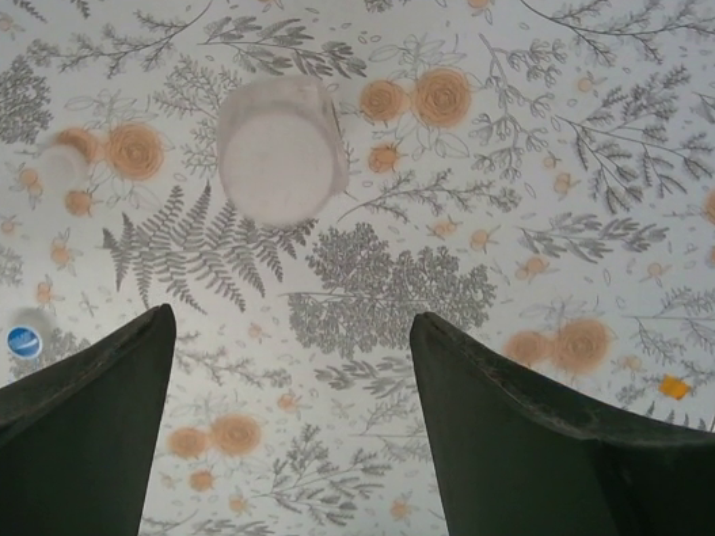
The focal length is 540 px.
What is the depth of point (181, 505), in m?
0.457
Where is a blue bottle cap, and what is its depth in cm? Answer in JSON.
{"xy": [25, 342], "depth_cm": 40.1}
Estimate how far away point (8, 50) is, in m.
0.358
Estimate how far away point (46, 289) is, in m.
0.405
